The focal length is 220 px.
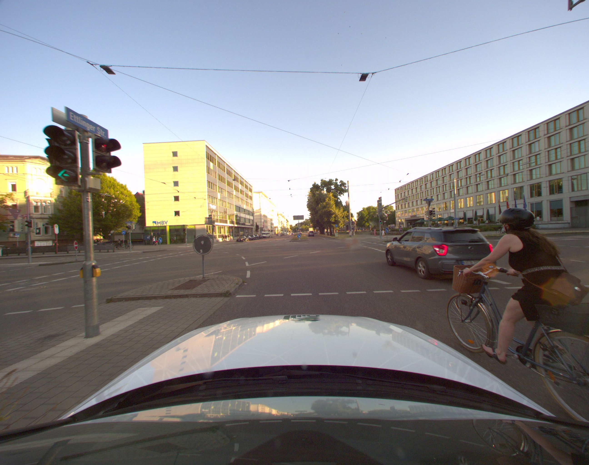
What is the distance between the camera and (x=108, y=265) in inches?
543

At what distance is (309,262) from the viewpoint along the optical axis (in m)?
10.9

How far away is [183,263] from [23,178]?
51644mm

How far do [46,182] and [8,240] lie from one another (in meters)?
11.7

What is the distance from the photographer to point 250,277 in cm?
784

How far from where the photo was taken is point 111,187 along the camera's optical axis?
145ft

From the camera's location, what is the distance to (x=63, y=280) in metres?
9.34

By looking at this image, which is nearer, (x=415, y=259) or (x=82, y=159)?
(x=82, y=159)

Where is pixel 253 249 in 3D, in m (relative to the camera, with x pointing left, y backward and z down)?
(4.28, -20.96, 1.71)

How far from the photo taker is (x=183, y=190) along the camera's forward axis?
4905 centimetres

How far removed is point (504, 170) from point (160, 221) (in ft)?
273

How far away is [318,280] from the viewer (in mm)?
7034

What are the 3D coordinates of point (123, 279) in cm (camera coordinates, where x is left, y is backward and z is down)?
(692, -872, 189)

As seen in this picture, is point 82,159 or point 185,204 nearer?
point 82,159

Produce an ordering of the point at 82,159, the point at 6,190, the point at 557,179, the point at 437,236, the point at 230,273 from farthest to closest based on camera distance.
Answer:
the point at 557,179 > the point at 6,190 > the point at 230,273 > the point at 437,236 > the point at 82,159

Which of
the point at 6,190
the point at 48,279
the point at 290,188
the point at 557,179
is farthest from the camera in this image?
the point at 557,179

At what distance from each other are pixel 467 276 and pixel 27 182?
63389mm

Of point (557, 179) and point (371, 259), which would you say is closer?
point (371, 259)

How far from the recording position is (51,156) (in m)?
3.11

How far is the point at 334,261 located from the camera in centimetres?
1102

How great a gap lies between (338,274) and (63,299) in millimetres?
8176

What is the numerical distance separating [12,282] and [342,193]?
60.5 metres

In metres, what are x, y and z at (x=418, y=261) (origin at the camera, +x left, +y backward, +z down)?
(-3.91, -7.22, 0.99)
